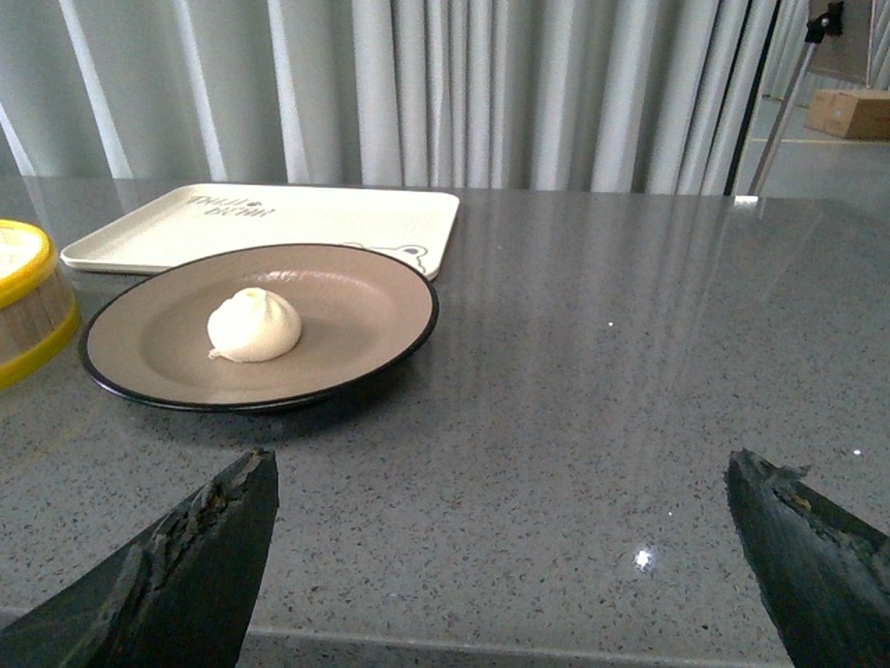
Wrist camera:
The side offset from the fingertips to the plate at (369, 309) works out to 6.6 cm left.
Projected onto the approach axis, the distance from the fingertips to the plate at (369, 309) comes to 29.5 cm.
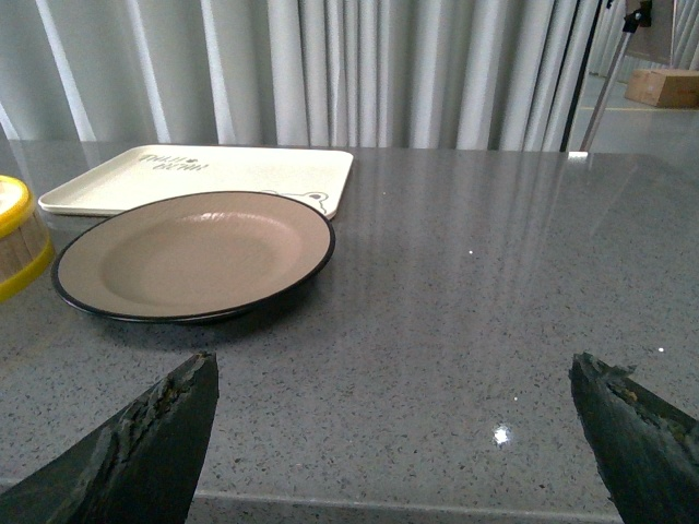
The side offset from the fingertips to the plate at (200, 257) works out to 14.9 cm left.
Projected onto the approach axis, the distance from the fingertips to the plate at (200, 257) comes to 28.0 cm.
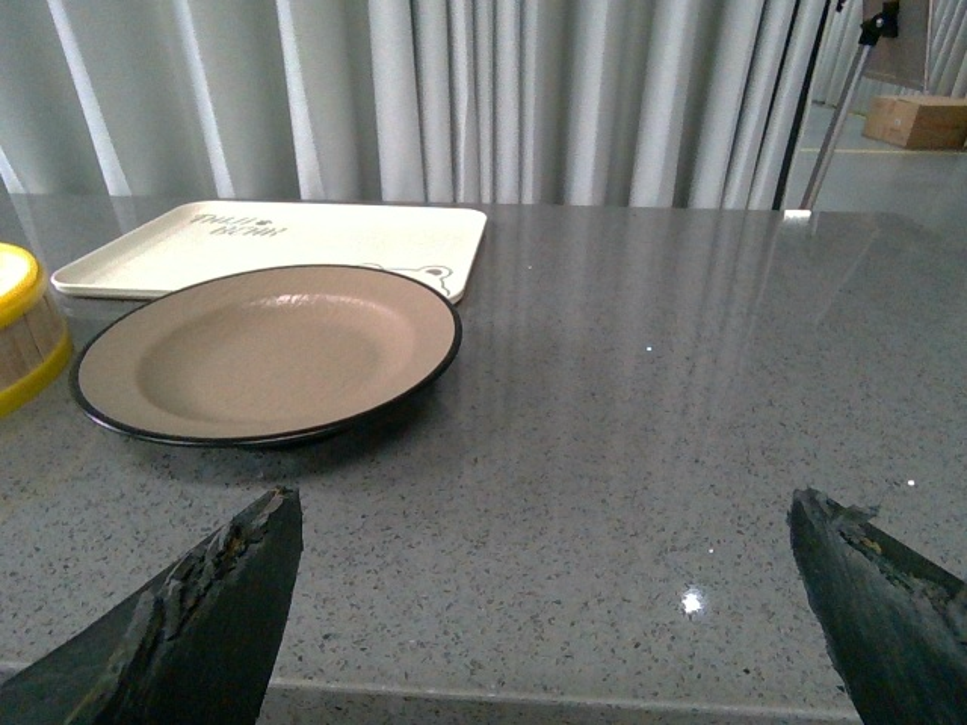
The side offset from the fingertips to the plate at (283, 354) works out to 14.5 cm left.
Projected onto the approach axis, the distance from the fingertips to the plate at (283, 354) comes to 28.2 cm.
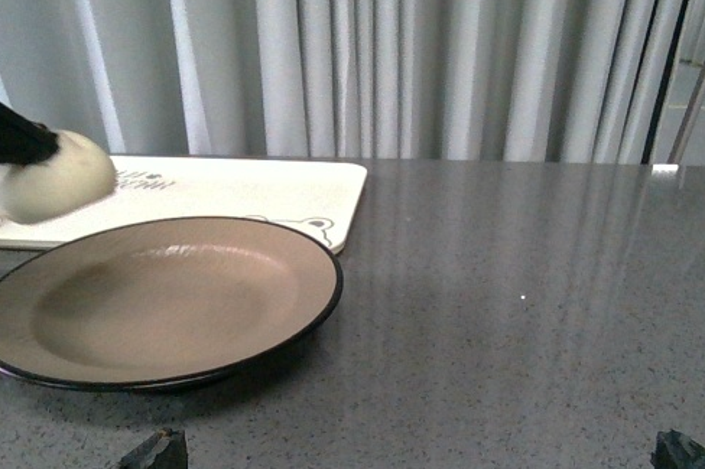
The side offset from the fingertips to the plate at (166, 303) works out to 14.6 cm left.
Projected onto the approach axis, the distance from the fingertips to the plate at (166, 303) comes to 27.9 cm.
